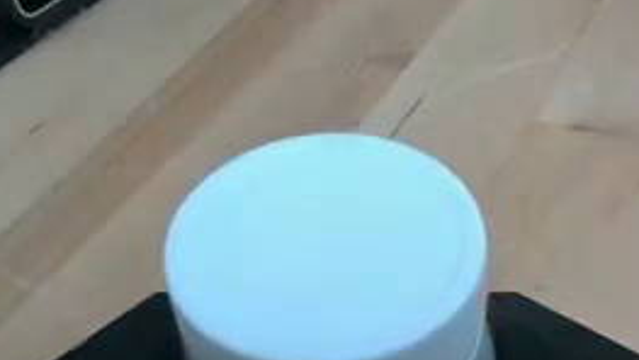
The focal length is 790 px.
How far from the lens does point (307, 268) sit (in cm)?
9.8

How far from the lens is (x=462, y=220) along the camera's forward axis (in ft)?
0.33

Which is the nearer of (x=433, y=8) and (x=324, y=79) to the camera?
(x=324, y=79)

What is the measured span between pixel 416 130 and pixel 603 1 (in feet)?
0.33

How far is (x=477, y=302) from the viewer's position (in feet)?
0.32

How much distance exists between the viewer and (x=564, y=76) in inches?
9.89

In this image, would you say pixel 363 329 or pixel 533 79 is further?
pixel 533 79

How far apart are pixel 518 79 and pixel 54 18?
175 mm

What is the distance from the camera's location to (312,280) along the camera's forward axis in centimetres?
9.7

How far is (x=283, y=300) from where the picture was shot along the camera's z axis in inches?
3.76

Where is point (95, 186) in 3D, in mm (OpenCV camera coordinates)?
(-65, 2, 228)

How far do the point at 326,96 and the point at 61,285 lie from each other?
0.10 meters

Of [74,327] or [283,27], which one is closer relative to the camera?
[74,327]

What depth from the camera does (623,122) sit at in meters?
0.23

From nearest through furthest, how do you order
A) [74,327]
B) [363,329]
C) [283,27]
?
[363,329]
[74,327]
[283,27]

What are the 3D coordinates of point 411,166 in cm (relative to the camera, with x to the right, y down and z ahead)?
(1.2, -0.2, 10.6)

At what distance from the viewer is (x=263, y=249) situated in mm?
100

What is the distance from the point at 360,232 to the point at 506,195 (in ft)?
0.39

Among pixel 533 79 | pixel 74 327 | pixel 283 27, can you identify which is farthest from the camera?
pixel 283 27

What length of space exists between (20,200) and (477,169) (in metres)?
0.13

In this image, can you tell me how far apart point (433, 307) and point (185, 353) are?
3.0 cm

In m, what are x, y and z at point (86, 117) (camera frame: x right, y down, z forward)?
(-0.077, -0.020, 0.256)

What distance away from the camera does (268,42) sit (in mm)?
285
